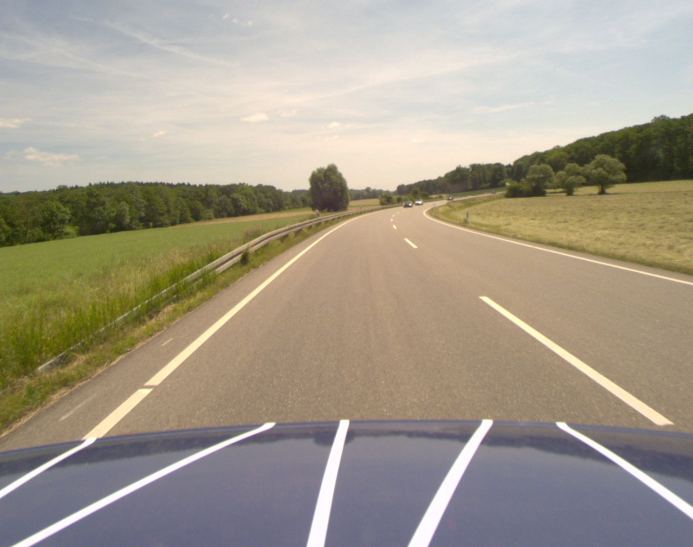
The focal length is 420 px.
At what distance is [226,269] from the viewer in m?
9.59

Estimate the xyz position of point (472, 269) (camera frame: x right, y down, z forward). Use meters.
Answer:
(3.13, -0.13, 10.60)

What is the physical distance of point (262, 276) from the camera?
1011 cm

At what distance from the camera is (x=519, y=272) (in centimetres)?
997

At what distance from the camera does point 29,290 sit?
14205mm

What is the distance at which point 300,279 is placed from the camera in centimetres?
976

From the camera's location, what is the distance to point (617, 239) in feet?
75.8

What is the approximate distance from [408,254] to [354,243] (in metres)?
4.37

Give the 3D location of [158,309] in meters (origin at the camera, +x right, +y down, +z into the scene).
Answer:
(-2.66, 0.49, 6.11)

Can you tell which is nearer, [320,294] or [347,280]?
[320,294]

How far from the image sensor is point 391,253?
14317 millimetres

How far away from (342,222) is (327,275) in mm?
25242

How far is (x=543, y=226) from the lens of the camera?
33.5 meters

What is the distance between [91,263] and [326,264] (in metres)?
17.5

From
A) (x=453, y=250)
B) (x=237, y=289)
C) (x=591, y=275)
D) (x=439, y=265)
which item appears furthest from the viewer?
(x=453, y=250)

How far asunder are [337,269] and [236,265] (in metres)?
2.55

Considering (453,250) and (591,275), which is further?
(453,250)

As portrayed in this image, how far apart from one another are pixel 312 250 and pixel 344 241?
3.29 metres

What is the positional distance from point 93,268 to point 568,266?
2029cm

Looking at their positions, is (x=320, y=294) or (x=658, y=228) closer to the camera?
(x=320, y=294)

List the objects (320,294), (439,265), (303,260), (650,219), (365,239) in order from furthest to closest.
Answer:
(650,219) → (365,239) → (303,260) → (439,265) → (320,294)

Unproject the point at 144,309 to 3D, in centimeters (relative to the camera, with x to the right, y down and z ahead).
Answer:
(-280, 47, 597)

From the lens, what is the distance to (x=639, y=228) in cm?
2842
